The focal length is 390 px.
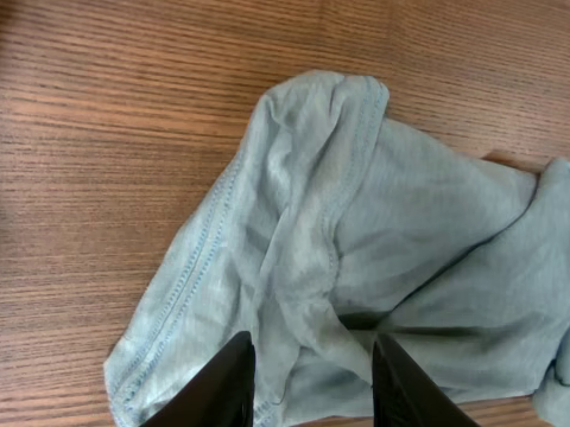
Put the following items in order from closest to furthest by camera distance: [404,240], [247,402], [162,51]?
1. [247,402]
2. [162,51]
3. [404,240]

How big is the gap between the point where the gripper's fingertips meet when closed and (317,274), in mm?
71

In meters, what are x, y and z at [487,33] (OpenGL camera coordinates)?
(0.110, 0.098, -0.200)

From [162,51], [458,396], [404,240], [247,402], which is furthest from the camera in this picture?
[458,396]

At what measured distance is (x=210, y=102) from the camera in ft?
0.571

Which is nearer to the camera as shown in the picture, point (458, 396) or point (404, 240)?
point (404, 240)

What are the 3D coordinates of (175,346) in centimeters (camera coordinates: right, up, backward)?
(-5.0, -6.1, -17.9)

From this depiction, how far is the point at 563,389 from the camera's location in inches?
9.54

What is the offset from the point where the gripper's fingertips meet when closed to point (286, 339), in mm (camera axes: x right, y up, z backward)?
(-6, -23, -80)

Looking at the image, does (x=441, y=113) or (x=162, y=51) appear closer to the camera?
(x=162, y=51)

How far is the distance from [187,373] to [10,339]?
0.077 meters

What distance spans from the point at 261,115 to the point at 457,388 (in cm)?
19.0

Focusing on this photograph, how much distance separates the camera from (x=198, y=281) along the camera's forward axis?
17.6 cm

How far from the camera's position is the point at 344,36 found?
18.2 centimetres

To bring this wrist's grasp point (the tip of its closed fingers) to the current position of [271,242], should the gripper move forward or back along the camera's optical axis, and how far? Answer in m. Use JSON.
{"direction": "forward", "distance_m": 0.077}

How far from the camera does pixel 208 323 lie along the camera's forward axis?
0.577 ft

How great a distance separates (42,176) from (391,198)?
151mm

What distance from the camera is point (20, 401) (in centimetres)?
18.3

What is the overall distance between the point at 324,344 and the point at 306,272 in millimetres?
35

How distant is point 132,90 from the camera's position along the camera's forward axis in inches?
6.52

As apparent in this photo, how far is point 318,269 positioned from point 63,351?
0.123m

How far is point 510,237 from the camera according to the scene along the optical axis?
7.64 inches

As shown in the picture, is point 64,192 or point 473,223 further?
point 473,223

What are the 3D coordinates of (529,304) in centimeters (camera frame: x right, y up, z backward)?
(13.9, -5.2, -20.7)

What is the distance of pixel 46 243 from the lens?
17.1cm

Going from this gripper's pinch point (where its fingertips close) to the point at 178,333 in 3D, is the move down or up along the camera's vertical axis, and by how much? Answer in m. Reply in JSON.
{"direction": "down", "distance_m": 0.021}

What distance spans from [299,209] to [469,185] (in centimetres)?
8.8
